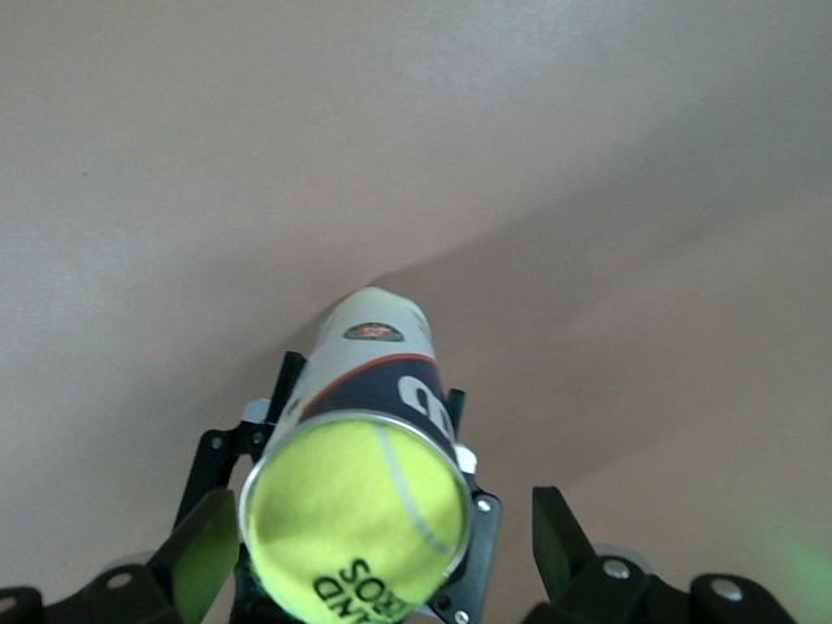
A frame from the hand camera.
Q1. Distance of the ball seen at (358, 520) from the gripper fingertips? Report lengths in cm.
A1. 1.8

